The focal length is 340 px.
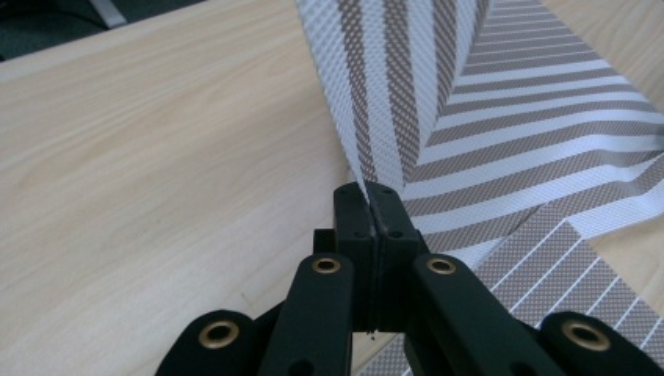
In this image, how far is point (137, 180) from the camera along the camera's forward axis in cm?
19.4

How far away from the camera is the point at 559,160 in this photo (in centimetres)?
23.3

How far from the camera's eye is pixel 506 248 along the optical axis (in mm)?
191

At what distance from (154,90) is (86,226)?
0.11 metres

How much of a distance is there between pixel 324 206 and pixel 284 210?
23mm

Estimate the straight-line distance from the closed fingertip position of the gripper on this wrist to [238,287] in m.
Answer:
0.09

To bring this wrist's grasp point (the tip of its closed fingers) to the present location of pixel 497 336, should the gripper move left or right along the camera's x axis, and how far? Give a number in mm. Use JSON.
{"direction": "right", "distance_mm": 17}

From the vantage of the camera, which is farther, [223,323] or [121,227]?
[121,227]

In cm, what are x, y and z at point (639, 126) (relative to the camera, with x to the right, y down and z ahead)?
(23.6, -4.8, 25.9)

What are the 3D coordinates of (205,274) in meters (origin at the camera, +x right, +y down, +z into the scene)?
(-0.063, 0.043, 0.168)

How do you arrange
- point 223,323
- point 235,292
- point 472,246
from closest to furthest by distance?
1. point 223,323
2. point 235,292
3. point 472,246

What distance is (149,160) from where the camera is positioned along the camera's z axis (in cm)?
20.3

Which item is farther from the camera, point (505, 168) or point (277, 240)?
point (505, 168)

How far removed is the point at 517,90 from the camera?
272 millimetres

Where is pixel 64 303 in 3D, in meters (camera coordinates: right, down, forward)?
(-0.123, 0.053, 0.156)

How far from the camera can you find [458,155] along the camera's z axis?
0.23 metres

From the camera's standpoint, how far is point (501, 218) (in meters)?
0.20

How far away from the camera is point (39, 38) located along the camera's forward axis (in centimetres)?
121.2

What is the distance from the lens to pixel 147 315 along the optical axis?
0.16m

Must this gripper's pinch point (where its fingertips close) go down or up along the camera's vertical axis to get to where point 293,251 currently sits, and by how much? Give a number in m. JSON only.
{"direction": "down", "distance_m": 0.026}

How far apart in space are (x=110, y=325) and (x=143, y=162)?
0.304 ft

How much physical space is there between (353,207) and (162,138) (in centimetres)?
16.1

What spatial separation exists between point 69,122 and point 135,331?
145 millimetres

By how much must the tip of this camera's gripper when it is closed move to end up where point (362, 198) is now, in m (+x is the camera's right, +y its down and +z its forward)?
(0.001, -0.004, 0.001)

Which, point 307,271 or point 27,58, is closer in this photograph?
point 307,271

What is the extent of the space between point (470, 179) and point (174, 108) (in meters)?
0.20

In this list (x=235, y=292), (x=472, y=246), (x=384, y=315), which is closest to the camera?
(x=384, y=315)
